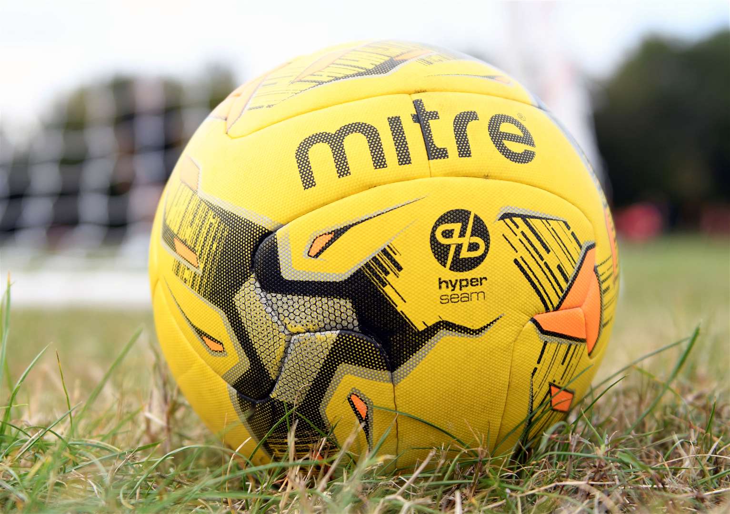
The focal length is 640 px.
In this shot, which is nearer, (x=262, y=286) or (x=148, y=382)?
(x=262, y=286)

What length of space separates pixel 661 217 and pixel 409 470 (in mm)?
29414

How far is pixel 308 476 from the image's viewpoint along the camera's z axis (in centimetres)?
122

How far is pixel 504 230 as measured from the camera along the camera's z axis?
129 cm

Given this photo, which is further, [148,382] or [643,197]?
[643,197]

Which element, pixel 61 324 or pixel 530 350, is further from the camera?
pixel 61 324

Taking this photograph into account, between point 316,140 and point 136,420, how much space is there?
91 centimetres

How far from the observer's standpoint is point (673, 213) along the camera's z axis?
2816 centimetres

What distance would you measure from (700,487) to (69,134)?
20104 mm

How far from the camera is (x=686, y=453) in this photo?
1.43 m

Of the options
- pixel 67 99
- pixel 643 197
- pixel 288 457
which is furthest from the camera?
pixel 643 197

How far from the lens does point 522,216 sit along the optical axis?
1.31 meters

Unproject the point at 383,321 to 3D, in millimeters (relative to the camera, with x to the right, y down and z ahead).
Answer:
(35, 125, 1235)

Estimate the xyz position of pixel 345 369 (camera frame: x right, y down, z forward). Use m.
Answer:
(-0.04, 0.22, 1.26)

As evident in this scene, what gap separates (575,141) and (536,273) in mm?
467

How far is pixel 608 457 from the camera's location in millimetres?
1229

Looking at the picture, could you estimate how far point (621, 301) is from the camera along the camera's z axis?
4.50m

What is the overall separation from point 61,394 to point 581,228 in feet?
5.37

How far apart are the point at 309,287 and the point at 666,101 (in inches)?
1198

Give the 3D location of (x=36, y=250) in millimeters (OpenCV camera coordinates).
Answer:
(-7855, -154, 15242)

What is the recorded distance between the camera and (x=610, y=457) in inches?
48.0

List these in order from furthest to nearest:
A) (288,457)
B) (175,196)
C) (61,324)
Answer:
1. (61,324)
2. (175,196)
3. (288,457)

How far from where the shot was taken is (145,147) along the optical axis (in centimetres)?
1230
